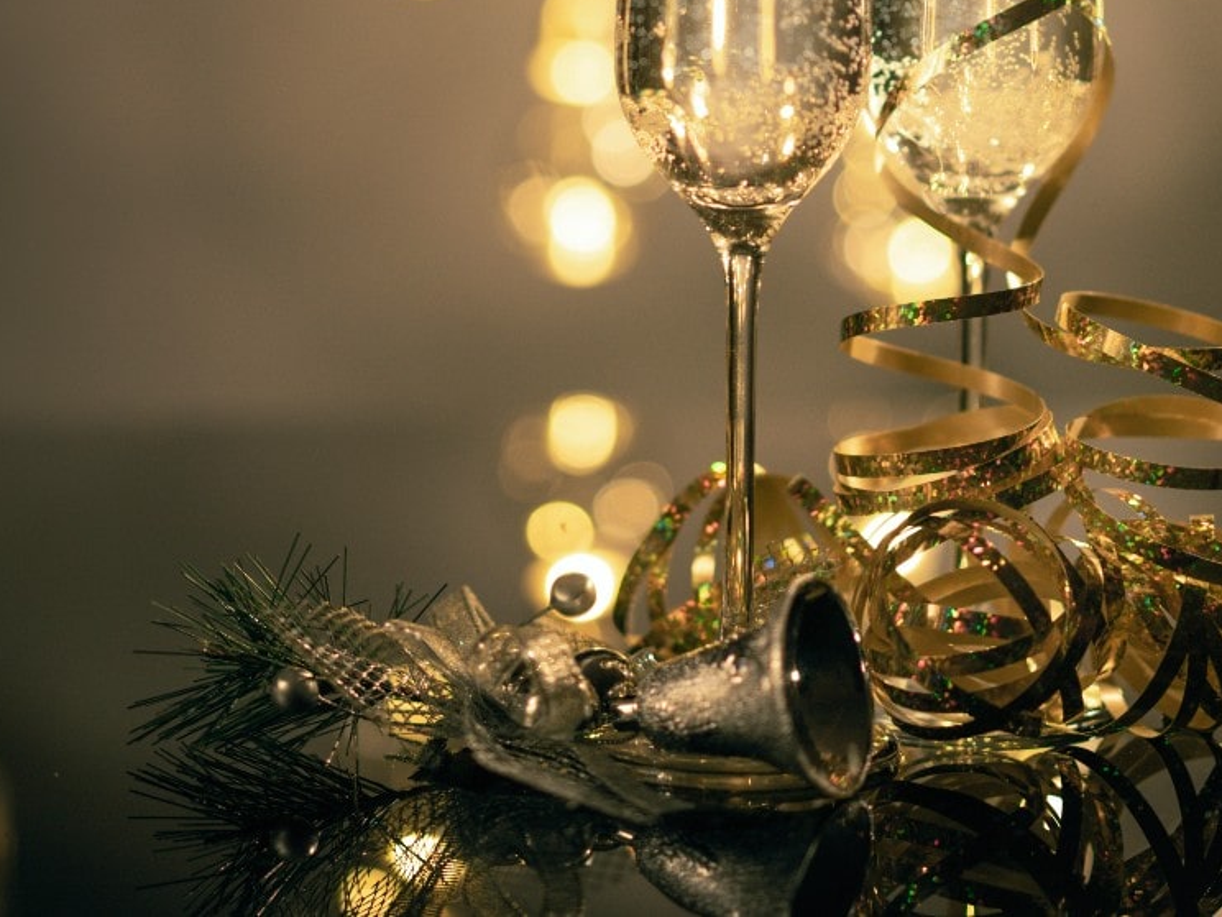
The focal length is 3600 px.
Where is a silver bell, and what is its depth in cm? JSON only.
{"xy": [771, 694], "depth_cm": 67.4}
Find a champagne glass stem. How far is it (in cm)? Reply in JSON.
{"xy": [738, 439], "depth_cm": 73.0}
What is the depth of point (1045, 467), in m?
0.765
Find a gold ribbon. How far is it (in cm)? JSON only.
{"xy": [1019, 477], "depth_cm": 76.1}
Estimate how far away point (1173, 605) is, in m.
0.748
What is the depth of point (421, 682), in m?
0.724
